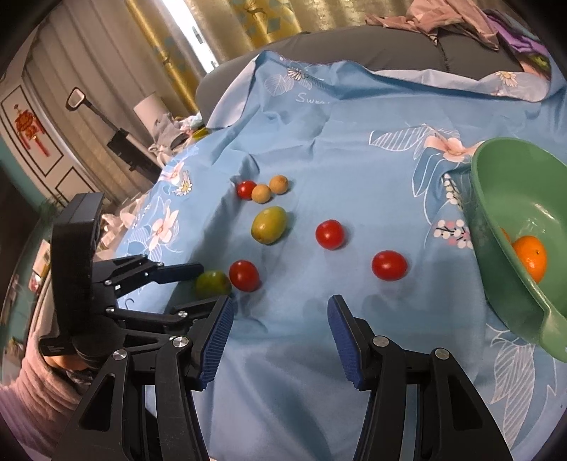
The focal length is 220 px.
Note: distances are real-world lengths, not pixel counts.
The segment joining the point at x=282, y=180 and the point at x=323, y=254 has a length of 12.3cm.
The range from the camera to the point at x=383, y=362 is 6.2cm.
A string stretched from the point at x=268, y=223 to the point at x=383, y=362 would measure 18.7cm.
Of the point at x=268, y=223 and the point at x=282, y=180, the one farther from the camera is the point at x=282, y=180.
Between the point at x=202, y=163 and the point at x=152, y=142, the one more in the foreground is the point at x=202, y=163.
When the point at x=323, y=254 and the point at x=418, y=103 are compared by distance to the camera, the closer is the point at x=323, y=254.
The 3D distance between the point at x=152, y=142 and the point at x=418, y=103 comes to 152.2cm.
